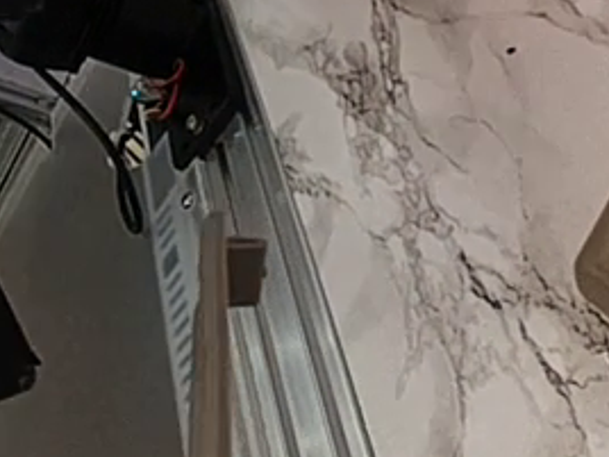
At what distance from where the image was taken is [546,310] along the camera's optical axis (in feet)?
0.816

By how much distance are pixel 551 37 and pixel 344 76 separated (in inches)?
4.92

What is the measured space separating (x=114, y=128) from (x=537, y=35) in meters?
0.410

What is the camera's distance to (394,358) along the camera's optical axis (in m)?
0.302

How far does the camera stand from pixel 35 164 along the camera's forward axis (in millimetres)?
793

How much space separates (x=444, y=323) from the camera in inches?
11.20

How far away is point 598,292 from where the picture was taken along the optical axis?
0.707 ft

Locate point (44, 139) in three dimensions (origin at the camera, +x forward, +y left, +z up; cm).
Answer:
(75.7, 26.2, 8.7)

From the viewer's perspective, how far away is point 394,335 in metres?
0.304

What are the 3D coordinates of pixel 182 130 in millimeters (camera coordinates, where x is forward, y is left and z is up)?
(485, 76, 61)

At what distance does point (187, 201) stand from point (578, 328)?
0.282m

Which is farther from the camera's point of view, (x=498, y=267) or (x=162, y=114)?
(x=162, y=114)

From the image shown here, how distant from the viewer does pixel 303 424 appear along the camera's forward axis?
0.334 meters

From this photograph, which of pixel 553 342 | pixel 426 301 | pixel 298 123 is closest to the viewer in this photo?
pixel 553 342

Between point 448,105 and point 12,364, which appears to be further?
point 448,105

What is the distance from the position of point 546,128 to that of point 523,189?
0.023 metres

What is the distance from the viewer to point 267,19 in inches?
17.63
